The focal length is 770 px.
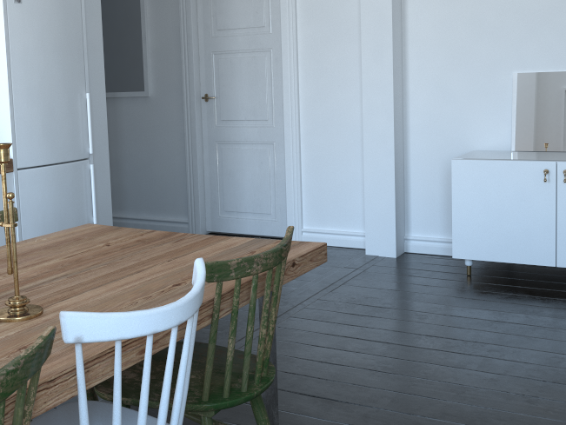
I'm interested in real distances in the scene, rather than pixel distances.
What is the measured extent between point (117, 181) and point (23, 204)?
2.52 m

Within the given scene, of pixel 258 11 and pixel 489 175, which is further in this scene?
pixel 258 11

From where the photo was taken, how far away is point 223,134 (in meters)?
6.12

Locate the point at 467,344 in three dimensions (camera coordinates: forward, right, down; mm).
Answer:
(3622, 850, 607)

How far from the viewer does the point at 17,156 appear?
13.4 feet

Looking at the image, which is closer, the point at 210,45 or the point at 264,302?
the point at 264,302

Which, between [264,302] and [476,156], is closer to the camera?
[264,302]

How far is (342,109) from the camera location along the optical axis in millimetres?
5550

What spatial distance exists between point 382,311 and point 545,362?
0.98 m

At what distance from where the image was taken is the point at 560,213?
4.44 m

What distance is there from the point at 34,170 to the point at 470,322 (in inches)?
96.4

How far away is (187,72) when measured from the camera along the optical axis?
6.09 m

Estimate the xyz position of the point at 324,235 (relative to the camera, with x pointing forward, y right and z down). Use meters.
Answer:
(5.78, 0.31, 0.17)

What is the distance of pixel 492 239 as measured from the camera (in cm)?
464

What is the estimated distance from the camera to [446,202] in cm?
531

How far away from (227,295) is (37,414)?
66 cm

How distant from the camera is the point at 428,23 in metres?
5.15

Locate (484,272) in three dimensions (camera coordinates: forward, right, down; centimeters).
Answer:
(490, 127, 37)

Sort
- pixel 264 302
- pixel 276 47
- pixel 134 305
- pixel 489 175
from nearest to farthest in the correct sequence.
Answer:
pixel 134 305 < pixel 264 302 < pixel 489 175 < pixel 276 47

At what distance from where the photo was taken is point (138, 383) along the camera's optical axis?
82.5 inches

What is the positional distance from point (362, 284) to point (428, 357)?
49.0 inches

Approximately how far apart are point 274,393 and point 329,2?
3.61 m

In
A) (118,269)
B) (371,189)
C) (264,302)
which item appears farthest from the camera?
(371,189)
